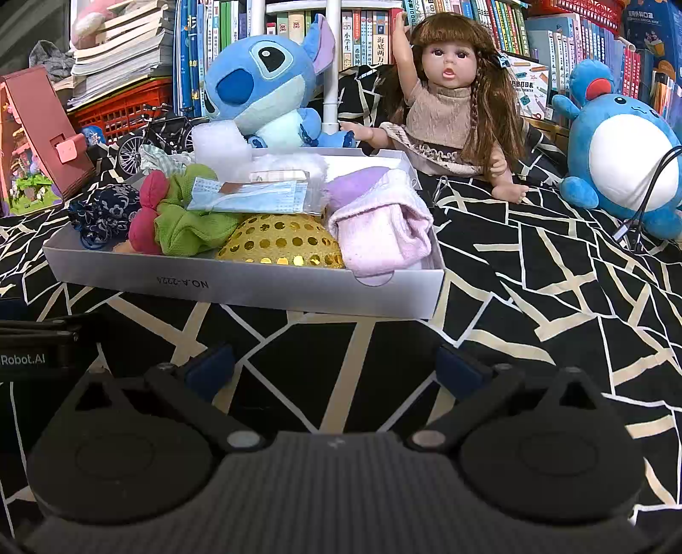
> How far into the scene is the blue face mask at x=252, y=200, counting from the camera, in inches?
Around 7.3 inches.
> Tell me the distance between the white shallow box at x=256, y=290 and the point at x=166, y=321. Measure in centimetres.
Around 6.3 centimetres.
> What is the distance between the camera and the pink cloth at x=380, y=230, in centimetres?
Around 18.3 centimetres.
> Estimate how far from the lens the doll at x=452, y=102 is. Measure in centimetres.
Around 32.9 centimetres.
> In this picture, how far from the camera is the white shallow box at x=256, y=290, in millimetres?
Around 173 millimetres.
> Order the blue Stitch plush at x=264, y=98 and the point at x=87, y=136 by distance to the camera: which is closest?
The blue Stitch plush at x=264, y=98.
